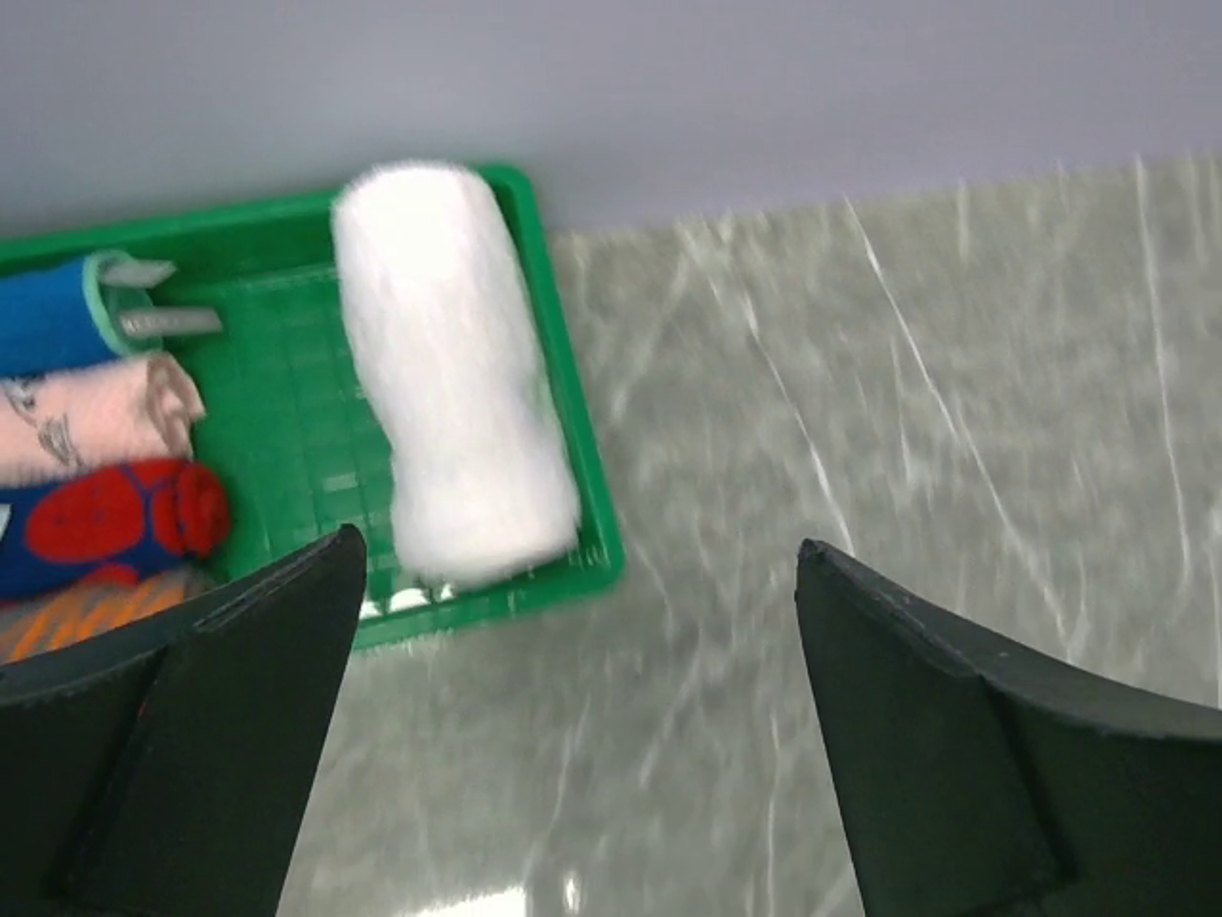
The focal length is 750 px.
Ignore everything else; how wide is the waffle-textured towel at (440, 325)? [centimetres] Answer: Maybe 9.2 centimetres.
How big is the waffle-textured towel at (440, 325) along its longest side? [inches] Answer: Roughly 8.5 inches at its longest.
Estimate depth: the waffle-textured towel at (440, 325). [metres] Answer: Roughly 0.373 metres.
